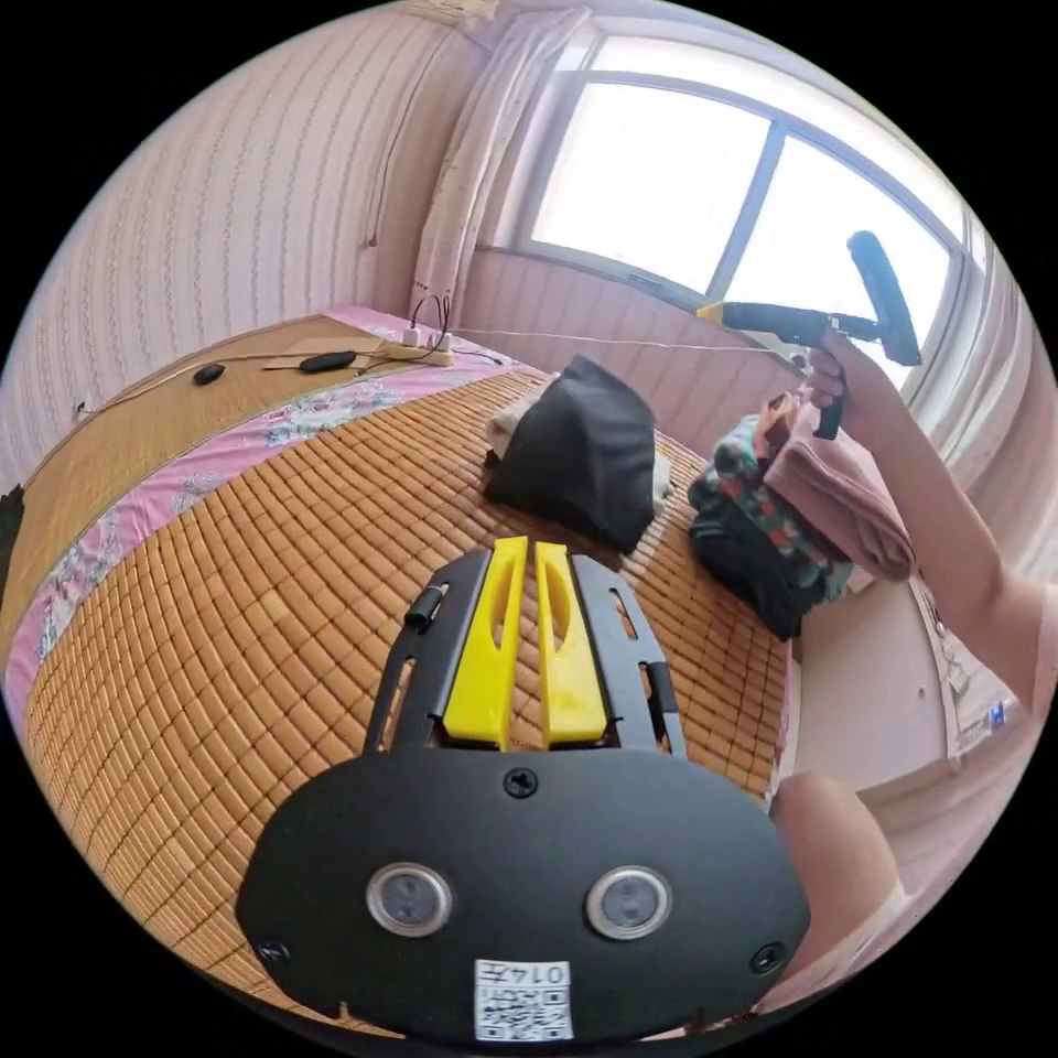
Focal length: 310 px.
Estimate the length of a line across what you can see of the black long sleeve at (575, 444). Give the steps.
Actual size ≈ 24.6 cm
Edges: (504, 414), (653, 477)
Size in the image = √((653 − 504)² + (477 − 414)²) = 162 px
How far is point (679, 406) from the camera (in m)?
1.243
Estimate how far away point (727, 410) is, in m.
1.147
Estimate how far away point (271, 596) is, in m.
0.280
